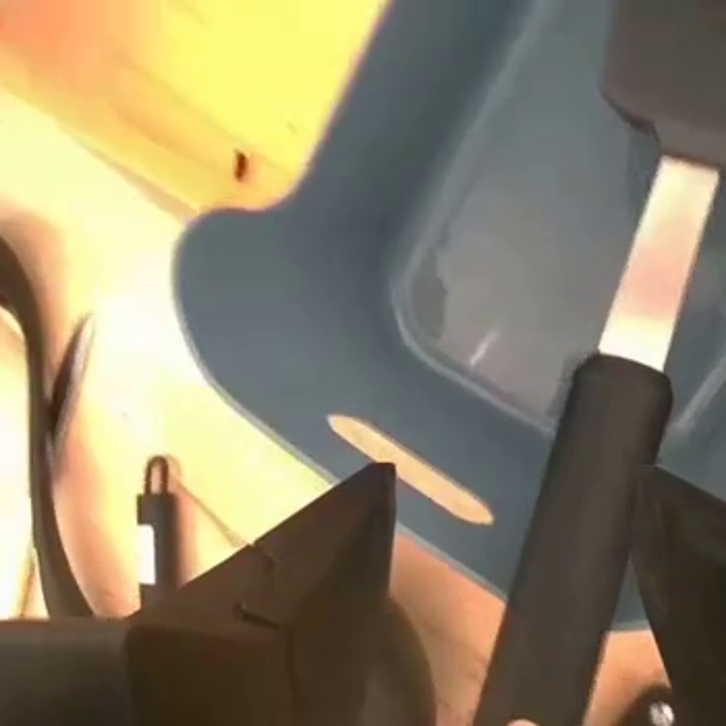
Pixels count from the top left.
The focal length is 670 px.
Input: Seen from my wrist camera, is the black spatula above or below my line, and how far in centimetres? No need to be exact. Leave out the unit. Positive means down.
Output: -7
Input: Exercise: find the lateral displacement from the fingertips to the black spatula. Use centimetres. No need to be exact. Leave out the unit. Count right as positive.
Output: 6
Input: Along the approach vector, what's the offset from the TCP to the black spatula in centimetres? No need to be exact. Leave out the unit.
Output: 10
